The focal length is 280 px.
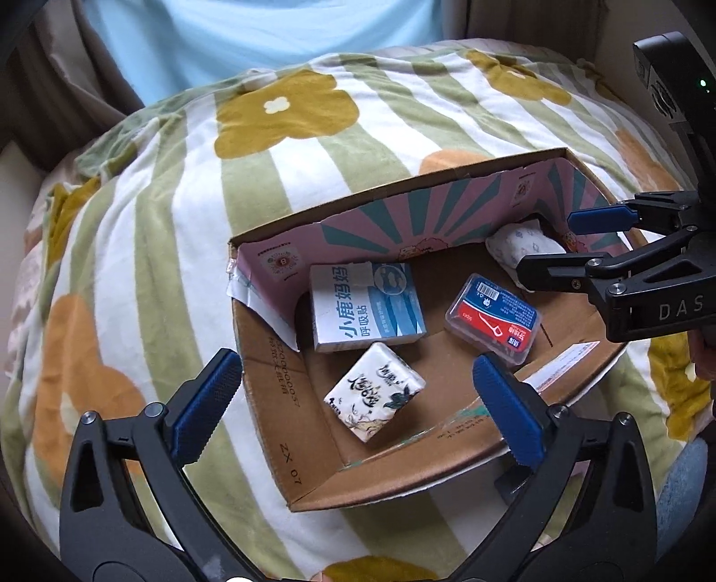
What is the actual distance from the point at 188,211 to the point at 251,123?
21.4 cm

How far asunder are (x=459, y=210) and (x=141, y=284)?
12.78 inches

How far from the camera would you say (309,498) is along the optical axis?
10.0cm

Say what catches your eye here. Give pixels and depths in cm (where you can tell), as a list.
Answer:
- clear floss-pick case [492,319]
- open cardboard box [286,430]: 13.2 cm
- white tissue pack [374,398]: 18.4 cm
- rolled sock [521,246]: 21.3 cm

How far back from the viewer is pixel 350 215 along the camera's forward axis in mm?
187

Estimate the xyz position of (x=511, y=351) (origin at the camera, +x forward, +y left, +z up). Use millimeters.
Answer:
(189, -121, -62)

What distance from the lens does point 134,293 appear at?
0.22 metres

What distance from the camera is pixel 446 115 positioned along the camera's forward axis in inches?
15.43

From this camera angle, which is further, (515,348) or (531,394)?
(515,348)

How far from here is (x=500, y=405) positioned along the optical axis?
82mm

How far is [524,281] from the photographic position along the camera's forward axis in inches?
4.93

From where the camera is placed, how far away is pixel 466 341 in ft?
0.71

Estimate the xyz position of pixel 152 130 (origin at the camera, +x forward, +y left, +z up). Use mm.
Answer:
(375, 406, 281)

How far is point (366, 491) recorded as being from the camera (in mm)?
97

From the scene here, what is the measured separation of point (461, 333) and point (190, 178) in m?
0.38

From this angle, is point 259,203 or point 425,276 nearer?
point 425,276

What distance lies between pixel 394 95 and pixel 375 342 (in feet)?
1.38

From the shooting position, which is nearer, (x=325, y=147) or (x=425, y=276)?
(x=425, y=276)
